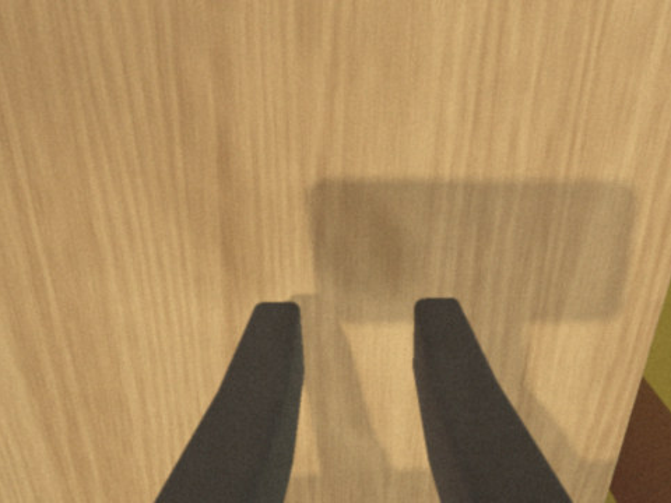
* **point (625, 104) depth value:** 4.7 inches
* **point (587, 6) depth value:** 4.4 inches
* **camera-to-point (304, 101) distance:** 4.7 inches
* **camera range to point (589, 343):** 5.8 inches
